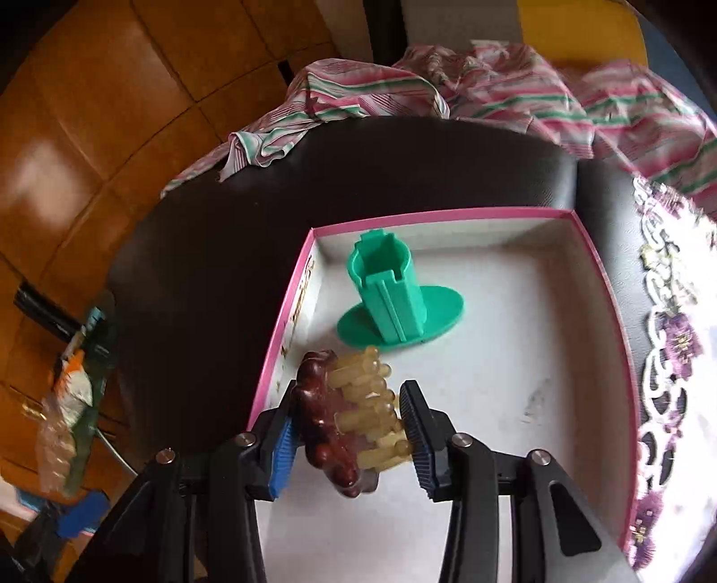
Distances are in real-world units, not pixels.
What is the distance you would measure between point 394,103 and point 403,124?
13.2cm

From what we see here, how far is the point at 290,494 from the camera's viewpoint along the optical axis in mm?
129

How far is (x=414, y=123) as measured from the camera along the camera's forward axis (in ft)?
1.043

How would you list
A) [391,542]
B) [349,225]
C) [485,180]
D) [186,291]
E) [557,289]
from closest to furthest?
1. [391,542]
2. [557,289]
3. [349,225]
4. [485,180]
5. [186,291]

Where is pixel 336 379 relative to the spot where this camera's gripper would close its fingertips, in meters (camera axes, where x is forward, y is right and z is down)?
(-0.028, -0.007, -0.012)

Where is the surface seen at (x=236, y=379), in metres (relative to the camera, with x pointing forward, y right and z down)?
(0.189, -0.086, 0.049)

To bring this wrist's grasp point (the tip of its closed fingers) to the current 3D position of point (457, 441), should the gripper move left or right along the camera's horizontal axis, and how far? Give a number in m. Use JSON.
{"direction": "right", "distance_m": 0.031}

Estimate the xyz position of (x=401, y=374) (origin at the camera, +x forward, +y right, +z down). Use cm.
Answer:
(14.7, 2.7, 3.3)

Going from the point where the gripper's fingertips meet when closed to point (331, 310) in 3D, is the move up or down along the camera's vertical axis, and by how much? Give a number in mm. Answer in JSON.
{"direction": "up", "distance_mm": 39}

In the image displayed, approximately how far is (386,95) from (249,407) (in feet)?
1.745

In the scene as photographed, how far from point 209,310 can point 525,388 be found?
263mm

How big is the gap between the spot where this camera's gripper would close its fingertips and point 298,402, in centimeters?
4.0

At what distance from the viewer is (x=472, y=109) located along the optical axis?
0.356 m

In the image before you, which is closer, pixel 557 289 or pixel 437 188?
pixel 557 289

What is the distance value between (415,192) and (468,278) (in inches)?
4.54

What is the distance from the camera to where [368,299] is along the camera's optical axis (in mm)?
124

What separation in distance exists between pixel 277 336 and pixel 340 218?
139mm

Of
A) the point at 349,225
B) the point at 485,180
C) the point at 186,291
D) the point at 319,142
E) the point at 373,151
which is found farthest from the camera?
the point at 319,142

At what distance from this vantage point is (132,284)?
36.8 centimetres

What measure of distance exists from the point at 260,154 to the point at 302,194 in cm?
18.9

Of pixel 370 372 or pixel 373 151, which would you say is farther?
pixel 373 151

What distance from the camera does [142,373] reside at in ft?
0.776

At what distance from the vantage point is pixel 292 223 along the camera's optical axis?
0.875 feet

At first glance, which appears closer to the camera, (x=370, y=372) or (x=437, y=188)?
(x=370, y=372)

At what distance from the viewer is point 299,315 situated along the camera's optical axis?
17.6cm

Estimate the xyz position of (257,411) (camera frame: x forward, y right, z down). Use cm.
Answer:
(13.3, -5.0, 5.2)

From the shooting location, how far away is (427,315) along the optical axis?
6.01 inches
